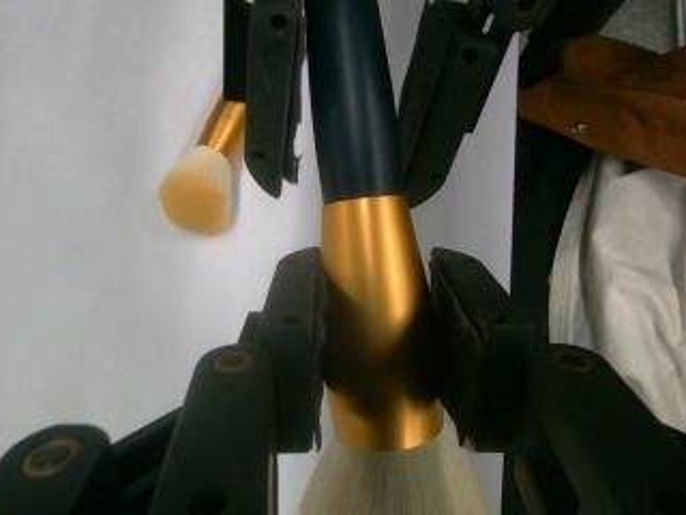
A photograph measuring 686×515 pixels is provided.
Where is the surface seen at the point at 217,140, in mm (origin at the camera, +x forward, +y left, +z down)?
(196, 53, -50)

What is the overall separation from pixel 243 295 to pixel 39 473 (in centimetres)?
15.6

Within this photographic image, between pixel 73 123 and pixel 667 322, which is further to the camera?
pixel 667 322

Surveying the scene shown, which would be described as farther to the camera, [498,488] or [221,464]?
[498,488]

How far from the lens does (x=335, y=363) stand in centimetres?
8.0

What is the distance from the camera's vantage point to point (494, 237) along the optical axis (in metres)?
0.23

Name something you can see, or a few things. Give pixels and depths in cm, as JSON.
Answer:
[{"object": "smaller brush", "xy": [202, 187], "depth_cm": 18.7}]

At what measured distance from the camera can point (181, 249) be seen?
0.670 feet

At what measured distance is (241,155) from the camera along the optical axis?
0.22 meters

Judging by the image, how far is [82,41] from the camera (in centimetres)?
21.3

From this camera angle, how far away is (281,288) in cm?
8.0

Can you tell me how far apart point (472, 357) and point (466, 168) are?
0.19 metres

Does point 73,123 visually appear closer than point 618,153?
Yes

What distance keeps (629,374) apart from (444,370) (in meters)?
0.25

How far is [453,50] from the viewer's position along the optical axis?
80 millimetres

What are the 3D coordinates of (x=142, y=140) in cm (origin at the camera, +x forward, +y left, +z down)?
(21.0, 9.2, -5.3)

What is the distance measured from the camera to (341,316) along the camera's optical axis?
8.0 centimetres

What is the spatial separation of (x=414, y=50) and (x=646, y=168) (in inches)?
11.15
